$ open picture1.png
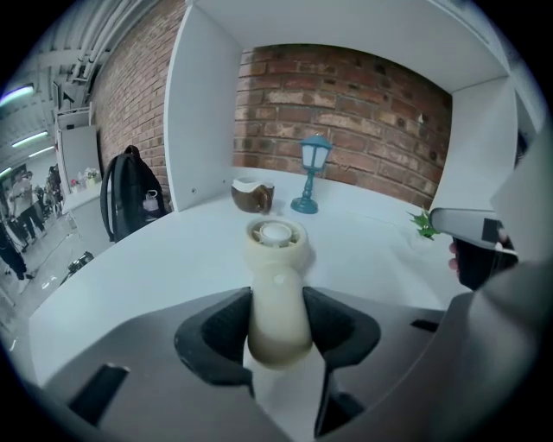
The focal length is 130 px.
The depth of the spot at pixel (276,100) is 13.9 in.
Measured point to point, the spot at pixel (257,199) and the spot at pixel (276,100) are 15.0 in apart.
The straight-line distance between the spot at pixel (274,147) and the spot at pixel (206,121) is 9.6 in.
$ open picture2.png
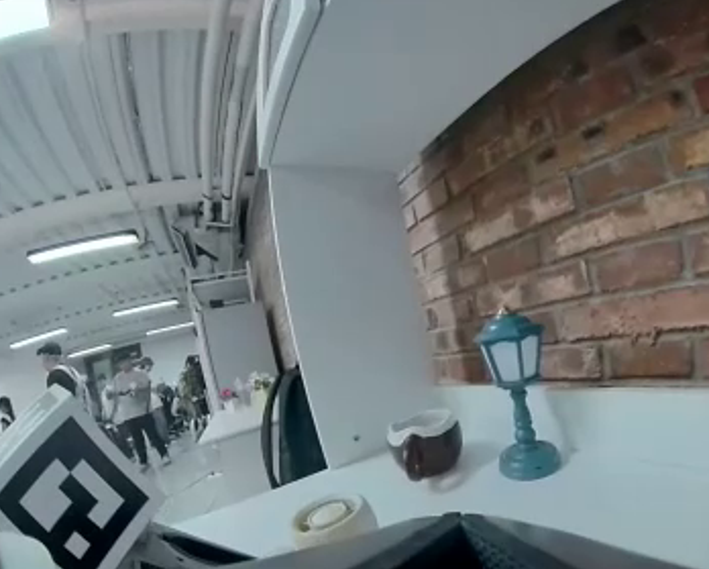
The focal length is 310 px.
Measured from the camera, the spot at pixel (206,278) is 129.0 in away.
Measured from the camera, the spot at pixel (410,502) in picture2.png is 11.3 in away.
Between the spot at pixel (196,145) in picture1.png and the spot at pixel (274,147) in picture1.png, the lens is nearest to the spot at pixel (196,145) in picture1.png.
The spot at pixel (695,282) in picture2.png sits 8.1 in from the camera.
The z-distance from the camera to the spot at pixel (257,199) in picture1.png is 10.6 in.
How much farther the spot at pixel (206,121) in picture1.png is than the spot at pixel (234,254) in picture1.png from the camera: 2.5 in.
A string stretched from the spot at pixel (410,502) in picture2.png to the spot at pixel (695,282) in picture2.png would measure 16.5 in.
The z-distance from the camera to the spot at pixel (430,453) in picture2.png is 12.8 in.
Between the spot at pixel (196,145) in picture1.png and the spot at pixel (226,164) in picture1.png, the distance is 5.5 in.
